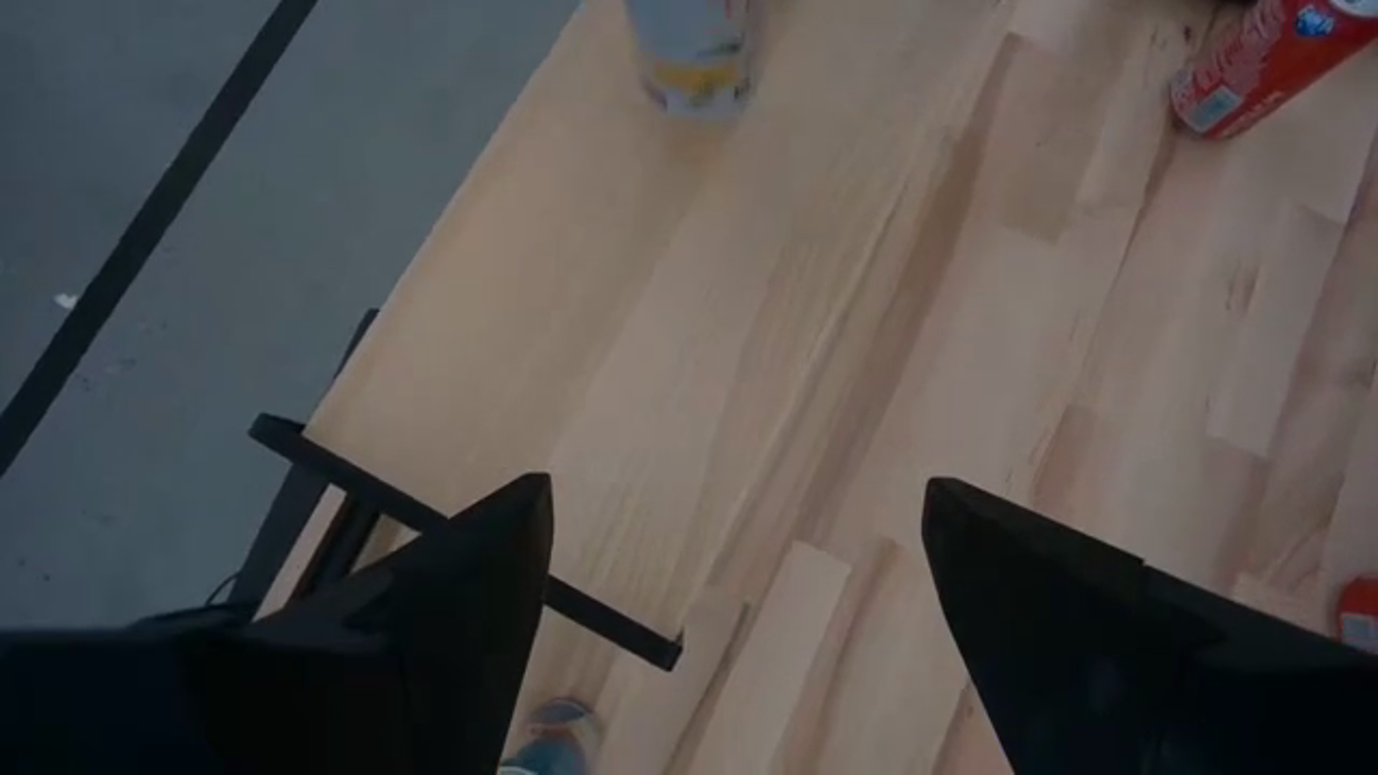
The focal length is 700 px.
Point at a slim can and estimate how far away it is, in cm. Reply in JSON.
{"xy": [696, 72], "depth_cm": 31.3}
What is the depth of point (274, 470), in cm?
127.1
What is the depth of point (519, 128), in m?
0.353
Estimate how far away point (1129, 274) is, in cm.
49.3
